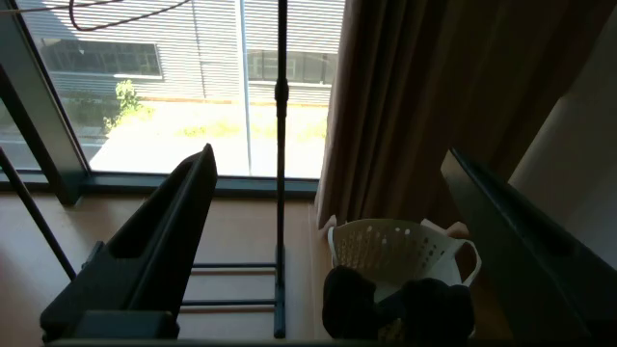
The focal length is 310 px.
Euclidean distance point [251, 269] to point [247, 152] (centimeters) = 58.2
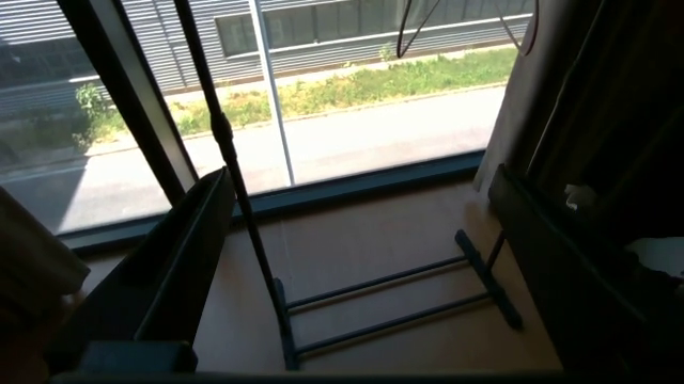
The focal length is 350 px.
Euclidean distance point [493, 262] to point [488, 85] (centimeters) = 79.4
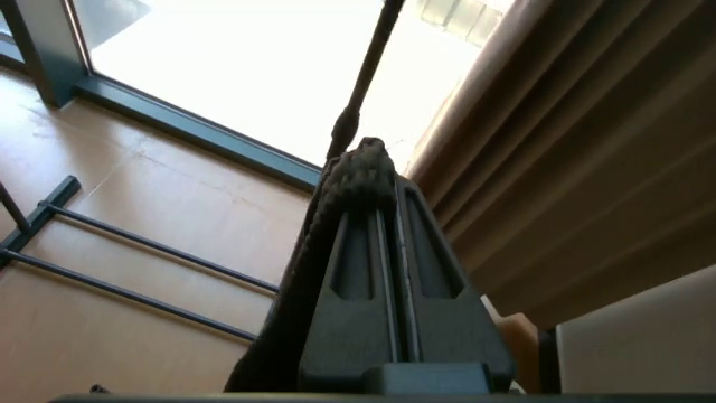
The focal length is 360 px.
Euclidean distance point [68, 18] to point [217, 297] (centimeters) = 111.5
